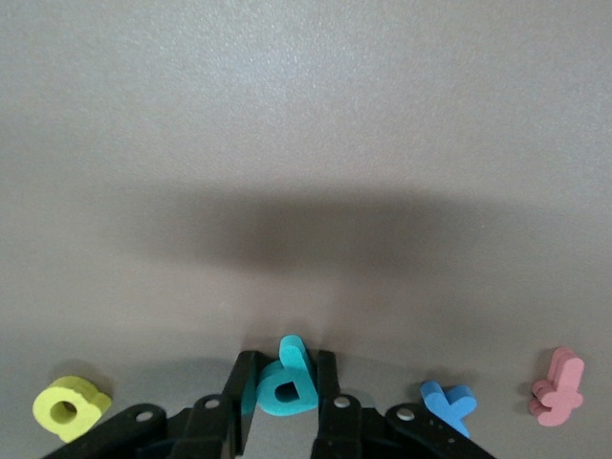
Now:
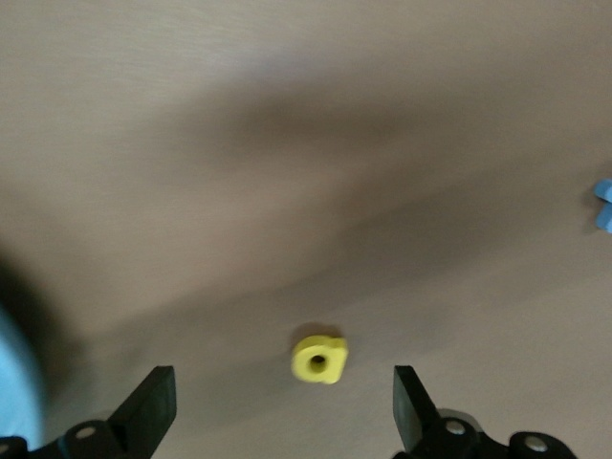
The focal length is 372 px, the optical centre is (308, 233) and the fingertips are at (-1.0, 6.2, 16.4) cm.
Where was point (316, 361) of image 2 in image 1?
[67, 408]
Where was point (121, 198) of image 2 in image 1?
out of view
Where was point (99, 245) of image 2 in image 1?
out of view
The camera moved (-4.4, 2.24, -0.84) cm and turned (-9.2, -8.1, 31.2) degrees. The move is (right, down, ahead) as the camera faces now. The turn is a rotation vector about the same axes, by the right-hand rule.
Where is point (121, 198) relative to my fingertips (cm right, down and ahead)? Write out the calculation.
Same point in image 1: out of view, so can't triangulate
Depth by eye ~ 15.3 cm
Right of the camera = (x - centre x) * depth / focal length = (121 - 308) * 15.3 / 372 = -7.7 cm
Down from the camera = (y - centre y) * depth / focal length = (198 - 233) * 15.3 / 372 = -1.4 cm
Offset = (right, down, depth) - fingertips = (-7.7, -1.4, 15.3) - (-1.0, 6.2, 16.4) = (-6.7, -7.6, -1.1) cm
Would the fingertips close on that exact spot? no
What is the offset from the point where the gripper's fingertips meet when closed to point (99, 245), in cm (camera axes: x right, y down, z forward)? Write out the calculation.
Same point in image 1: out of view, so can't triangulate
Depth by eye ~ 16.0 cm
Right of the camera = (x - centre x) * depth / focal length = (99 - 308) * 16.0 / 372 = -9.0 cm
Down from the camera = (y - centre y) * depth / focal length = (245 - 233) * 16.0 / 372 = 0.5 cm
Offset = (right, down, depth) - fingertips = (-9.0, 0.5, 16.0) - (-1.0, 6.2, 16.4) = (-8.0, -5.7, -0.4) cm
Would the fingertips close on that exact spot? no
